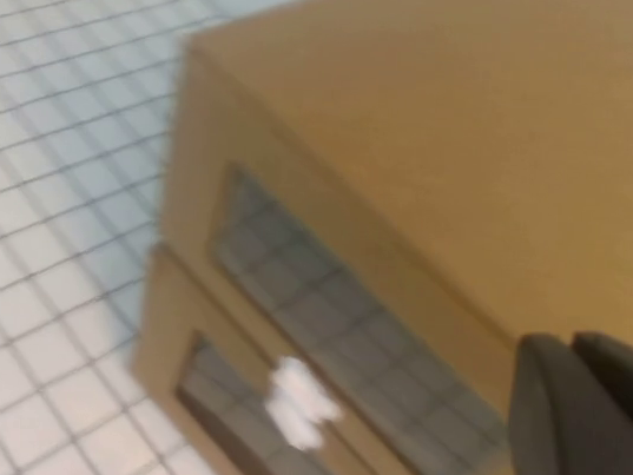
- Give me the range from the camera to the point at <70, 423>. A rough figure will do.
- 50 centimeters.
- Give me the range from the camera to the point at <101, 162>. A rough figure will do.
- 68 centimeters.
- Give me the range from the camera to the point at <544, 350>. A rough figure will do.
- 10 centimeters.
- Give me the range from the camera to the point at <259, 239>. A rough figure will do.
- 36 centimeters.
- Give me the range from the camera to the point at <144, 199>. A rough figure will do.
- 66 centimeters.
